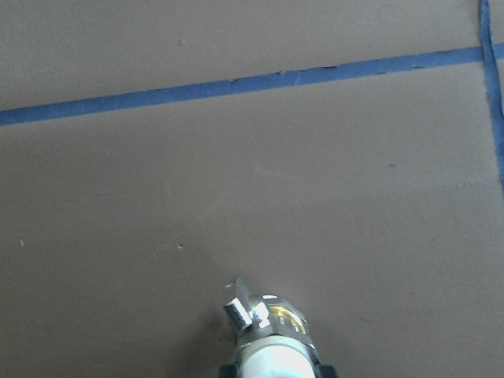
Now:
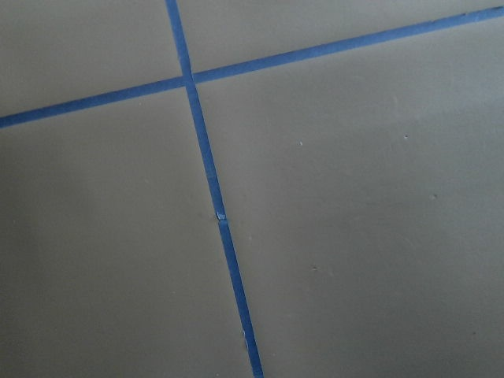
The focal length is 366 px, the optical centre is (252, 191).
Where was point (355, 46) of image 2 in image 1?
[114, 107]
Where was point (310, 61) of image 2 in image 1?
[47, 123]
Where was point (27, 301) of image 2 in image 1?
out of view
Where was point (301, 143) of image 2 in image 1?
[22, 242]
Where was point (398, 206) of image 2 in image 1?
[162, 353]
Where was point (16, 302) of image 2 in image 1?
out of view
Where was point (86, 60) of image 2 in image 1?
out of view
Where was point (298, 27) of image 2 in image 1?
[33, 75]
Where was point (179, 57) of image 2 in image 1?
out of view
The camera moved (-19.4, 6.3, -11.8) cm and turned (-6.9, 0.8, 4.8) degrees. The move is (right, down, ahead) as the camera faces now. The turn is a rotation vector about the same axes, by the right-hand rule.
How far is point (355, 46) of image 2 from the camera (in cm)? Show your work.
Same point in image 1: (114, 107)
Lens distortion: small
Without the rotation = (114, 107) rotated by (6.9, -0.8, -4.8) degrees = (95, 71)
Disparity in x = 95 - 355 = -260 px
Pixels from centre = 95 - 252 = -157 px
Depth = (focal length * move right - pixels from centre * move ahead) / disparity = (366 * (-19.4) - (-157) * (-11.8)) / (-260) = (-7100.4 - 1852.6) / (-260) = -8953 / (-260) = 34.4 cm
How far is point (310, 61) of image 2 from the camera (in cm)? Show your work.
Same point in image 1: (47, 123)
Lens distortion: small
Without the rotation = (47, 123) rotated by (6.9, -0.8, -4.8) degrees = (27, 94)
Disparity in x = 27 - 310 = -283 px
Pixels from centre = 27 - 252 = -225 px
Depth = (focal length * move right - pixels from centre * move ahead) / disparity = (366 * (-19.4) - (-225) * (-11.8)) / (-283) = (-7100.4 - 2655) / (-283) = -9755.4 / (-283) = 34.5 cm
